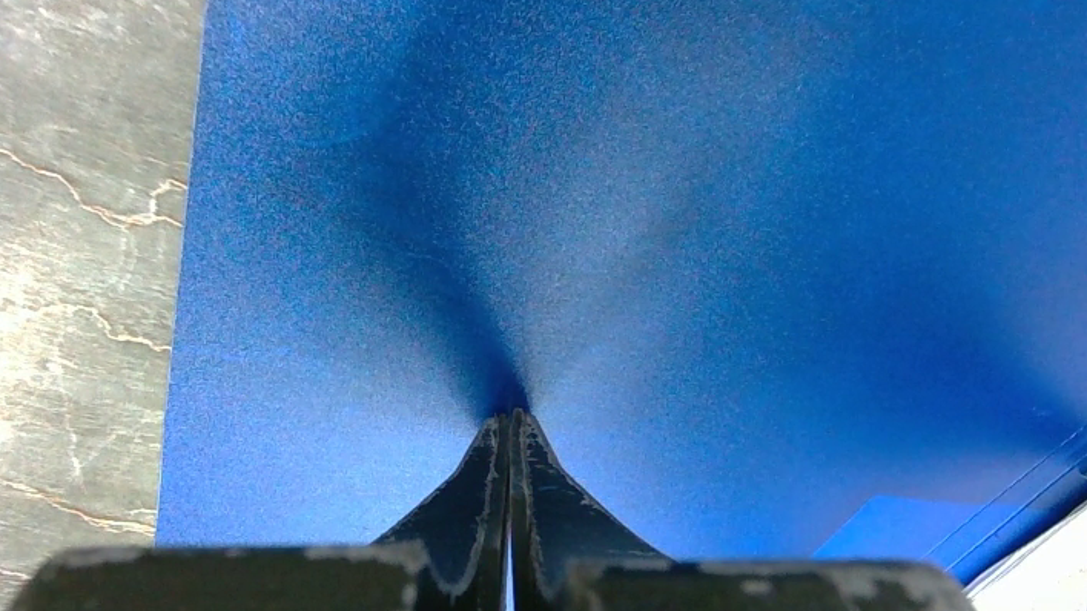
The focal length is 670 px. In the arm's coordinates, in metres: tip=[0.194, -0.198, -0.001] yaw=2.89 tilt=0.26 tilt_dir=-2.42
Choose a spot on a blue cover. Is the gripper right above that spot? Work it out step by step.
Blue cover: pixel (753, 208)
Going straight down, the gripper lands at: (508, 430)
Error right in the image ≈ 0.047 m
Error up in the image ≈ 0.051 m
Image right, in the arm's axes = (cos(yaw), sin(yaw)) = (cos(2.89), sin(2.89)) = (-0.969, 0.249)
Image up, in the arm's axes = (-sin(yaw), cos(yaw)) = (-0.249, -0.969)
Move = error right × image right + error up × image up = 0.047 × (-0.969, 0.249) + 0.051 × (-0.249, -0.969) = (-0.058, -0.038) m
Target = tip + move = (0.194, -0.198) + (-0.058, -0.038) = (0.136, -0.236) m
Length of the move = √((-0.058)² + (-0.038)²) = 0.069 m
Lined up (within 0.02 m)? 0.069 ≥ 0.02, so no
